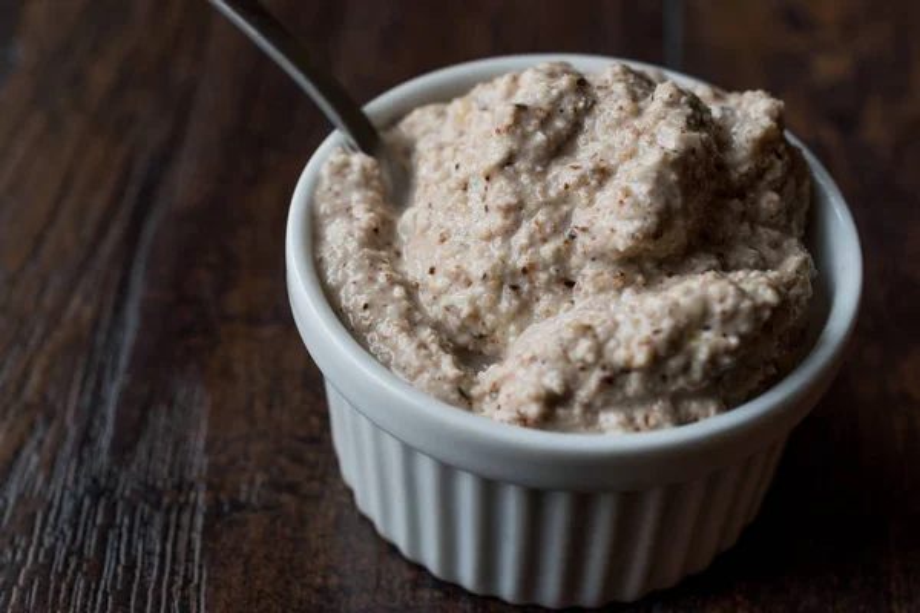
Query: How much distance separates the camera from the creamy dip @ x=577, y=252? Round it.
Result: 11 inches
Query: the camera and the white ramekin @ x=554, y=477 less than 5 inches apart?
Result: no
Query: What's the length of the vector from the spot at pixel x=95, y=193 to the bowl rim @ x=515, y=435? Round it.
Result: 6 inches
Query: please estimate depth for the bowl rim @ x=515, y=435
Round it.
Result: 11 inches
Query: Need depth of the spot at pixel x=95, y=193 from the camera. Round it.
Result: 15 inches
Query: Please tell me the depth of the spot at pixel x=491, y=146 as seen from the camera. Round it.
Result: 12 inches
